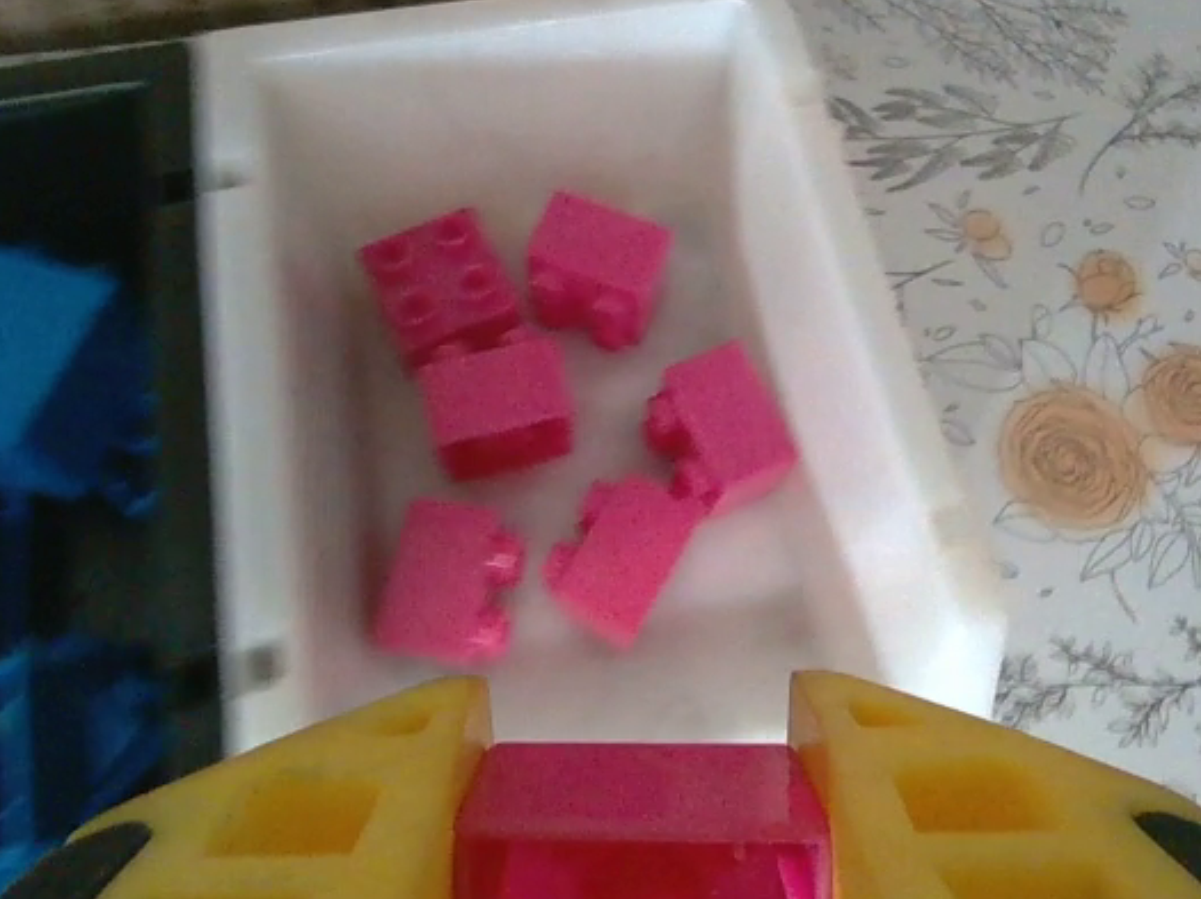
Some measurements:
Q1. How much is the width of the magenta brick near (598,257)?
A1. Approx. 3.2 cm

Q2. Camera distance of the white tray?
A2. Approx. 20.6 cm

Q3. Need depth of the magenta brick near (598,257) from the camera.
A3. Approx. 21.3 cm

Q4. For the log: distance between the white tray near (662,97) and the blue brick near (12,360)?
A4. Approx. 14.6 cm

